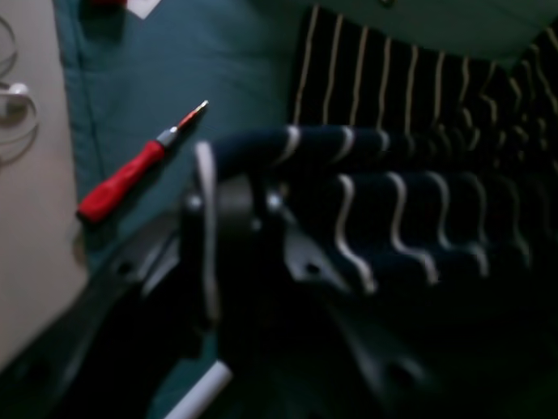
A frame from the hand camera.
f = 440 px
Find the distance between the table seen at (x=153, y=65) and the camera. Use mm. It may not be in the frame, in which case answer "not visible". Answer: 362 mm
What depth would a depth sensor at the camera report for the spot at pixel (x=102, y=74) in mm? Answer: 344 mm
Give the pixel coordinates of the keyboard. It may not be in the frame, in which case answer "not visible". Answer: not visible
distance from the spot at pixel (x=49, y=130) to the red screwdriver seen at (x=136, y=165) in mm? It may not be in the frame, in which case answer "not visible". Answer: 71 mm
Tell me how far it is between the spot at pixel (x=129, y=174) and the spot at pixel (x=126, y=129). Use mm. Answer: 45 mm
